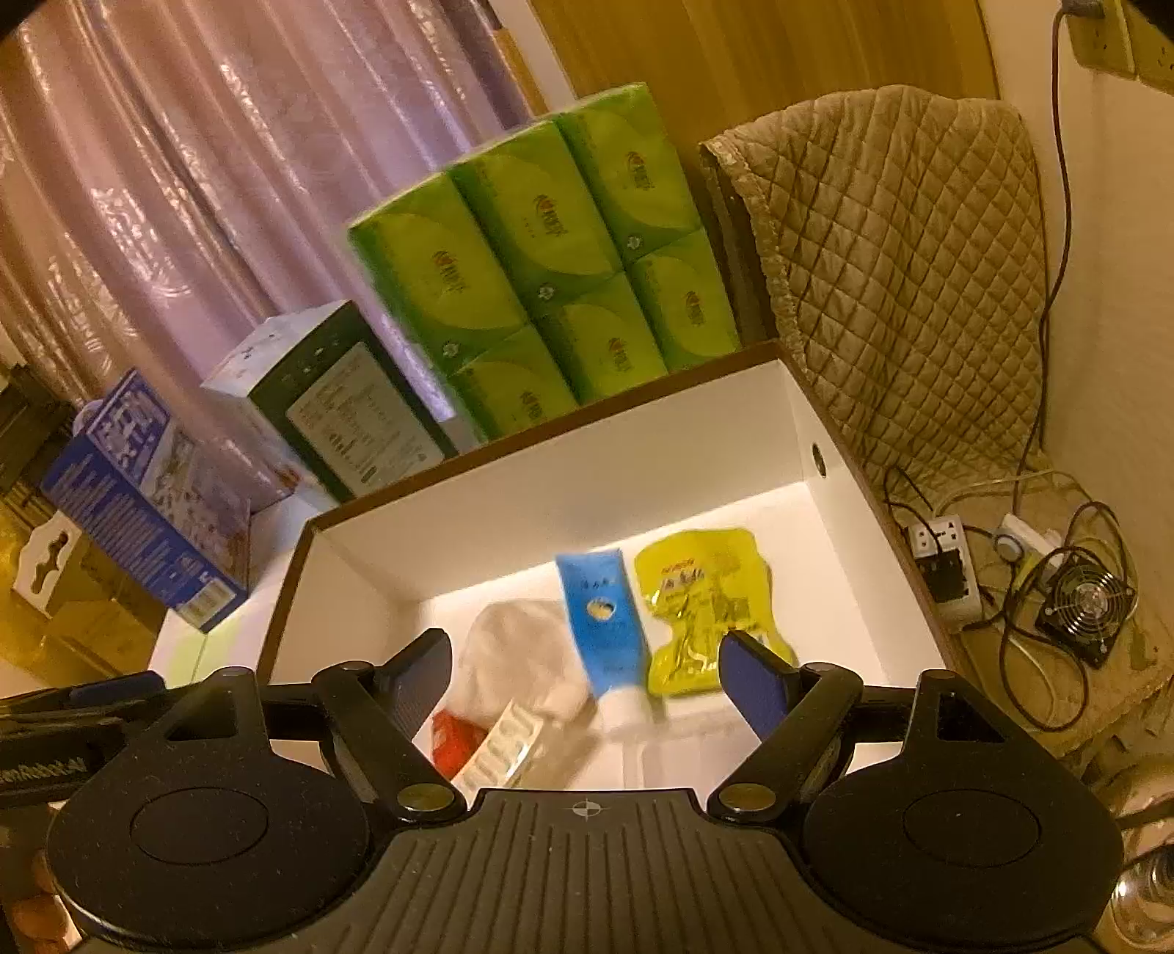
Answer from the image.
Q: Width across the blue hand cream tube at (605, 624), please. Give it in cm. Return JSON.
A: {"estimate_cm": 4.2}
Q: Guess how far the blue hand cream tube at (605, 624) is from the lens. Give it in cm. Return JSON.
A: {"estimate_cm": 33.7}
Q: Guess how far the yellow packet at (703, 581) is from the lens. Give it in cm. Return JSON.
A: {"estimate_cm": 32.1}
